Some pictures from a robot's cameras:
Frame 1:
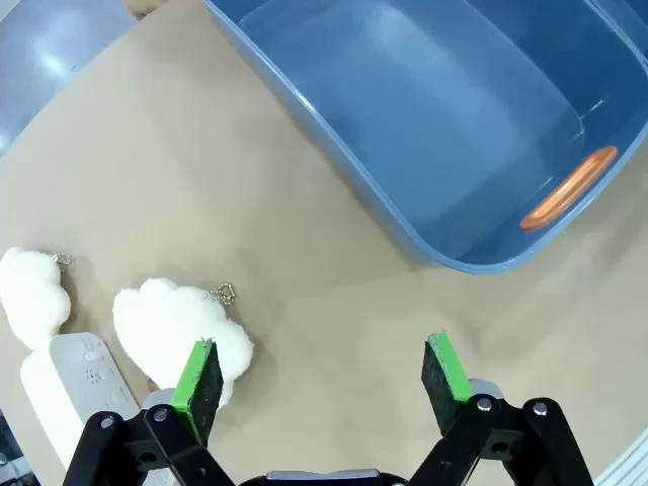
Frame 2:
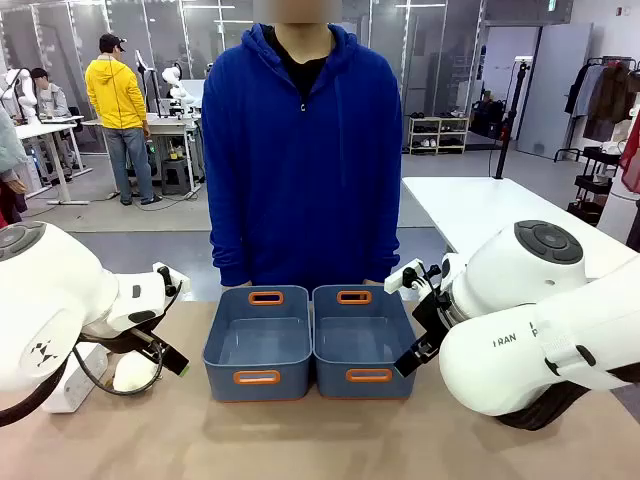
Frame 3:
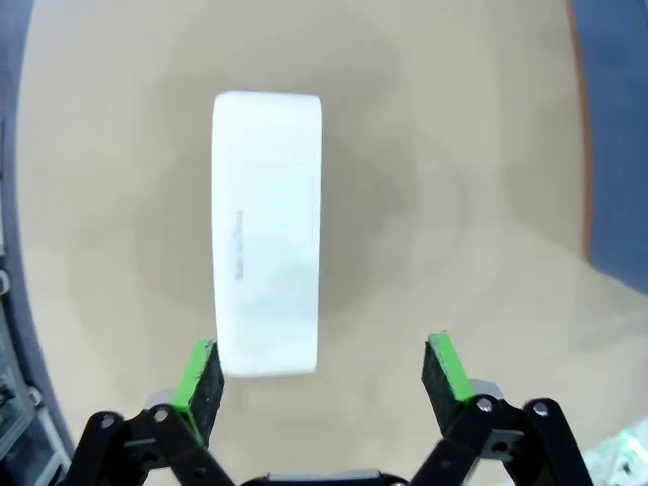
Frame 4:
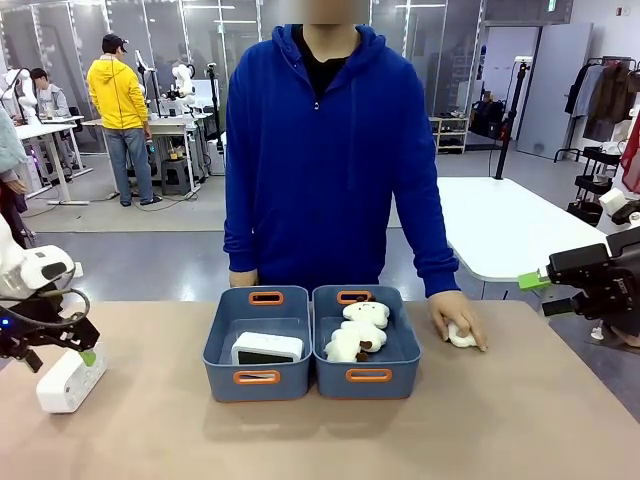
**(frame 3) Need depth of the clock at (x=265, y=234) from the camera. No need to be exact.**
roughly 16 cm

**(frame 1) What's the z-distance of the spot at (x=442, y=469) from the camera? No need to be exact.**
roughly 7 cm

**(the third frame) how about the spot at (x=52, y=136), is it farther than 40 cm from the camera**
no

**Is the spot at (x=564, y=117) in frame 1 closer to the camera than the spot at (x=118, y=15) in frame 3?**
no

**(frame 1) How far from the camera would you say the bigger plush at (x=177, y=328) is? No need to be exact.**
roughly 21 cm

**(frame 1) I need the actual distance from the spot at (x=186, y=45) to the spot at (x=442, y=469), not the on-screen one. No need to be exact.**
roughly 35 cm

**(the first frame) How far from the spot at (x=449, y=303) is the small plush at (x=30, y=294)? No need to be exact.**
roughly 33 cm

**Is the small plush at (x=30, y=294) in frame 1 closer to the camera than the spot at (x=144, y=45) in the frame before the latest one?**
no

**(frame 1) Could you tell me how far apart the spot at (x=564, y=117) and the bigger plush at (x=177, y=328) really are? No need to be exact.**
roughly 32 cm

